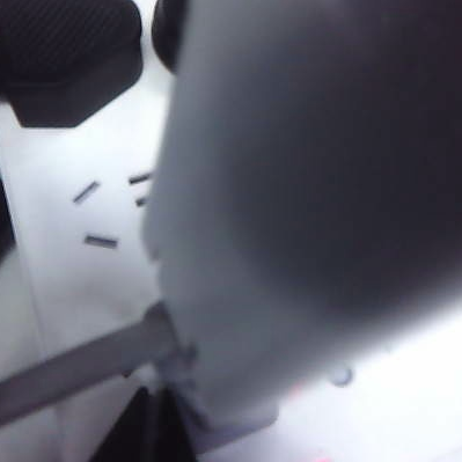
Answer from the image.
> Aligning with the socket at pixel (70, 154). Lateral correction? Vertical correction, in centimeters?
left 2.6 cm, up 2.2 cm
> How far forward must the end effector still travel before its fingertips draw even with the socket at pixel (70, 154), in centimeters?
5.5 cm
